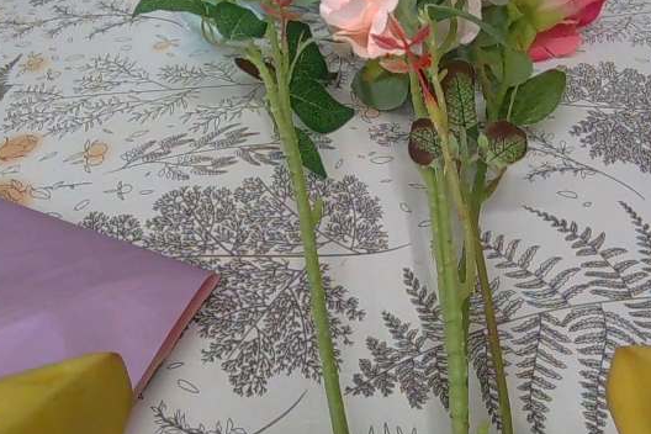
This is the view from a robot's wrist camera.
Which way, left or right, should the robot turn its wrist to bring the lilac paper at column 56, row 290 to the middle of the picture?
Left.
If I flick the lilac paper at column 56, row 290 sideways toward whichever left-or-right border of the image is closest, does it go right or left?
Left.
